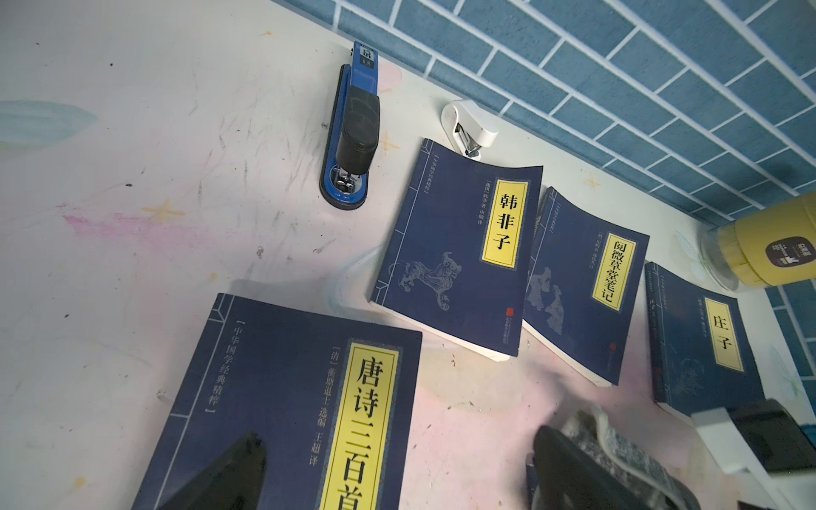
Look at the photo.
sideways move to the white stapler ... Right 74 mm.
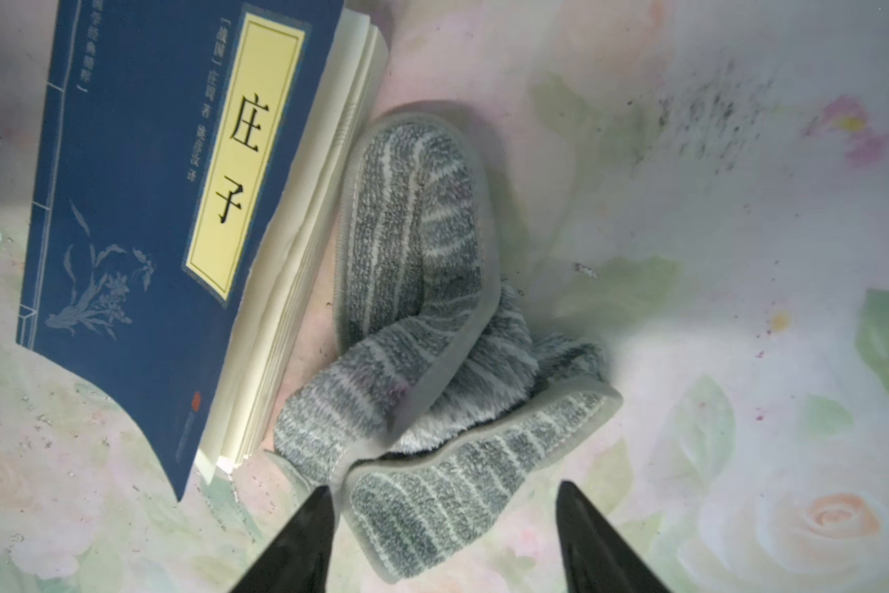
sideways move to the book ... Left 82 mm.
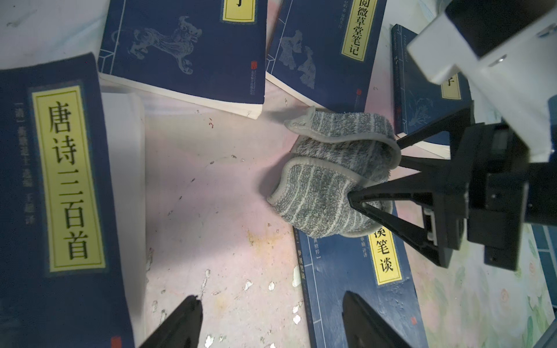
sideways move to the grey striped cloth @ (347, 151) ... Right 65 mm.
